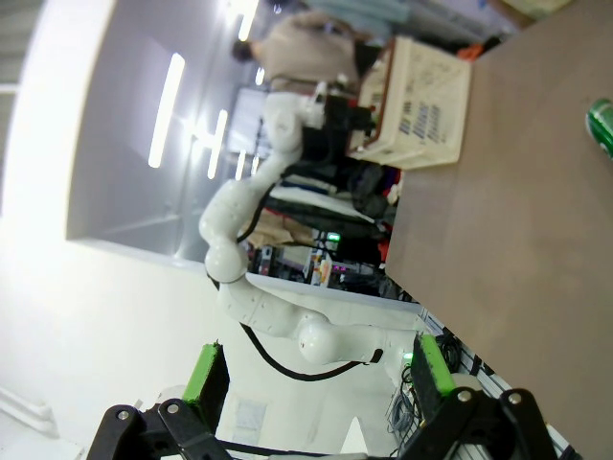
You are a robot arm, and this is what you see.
<question>is the spot at column 222, row 334 nearer to camera compared to the spot at column 255, row 108</question>
<answer>yes</answer>
<question>Checking: how far is the spot at column 34, row 355 from my camera right now? Tell me briefly.</question>
<answer>About 1.59 m.</answer>
<question>What's the camera depth reading for the spot at column 204, row 87? Tell me briefly.</question>
<answer>Looks like 3.12 m.</answer>
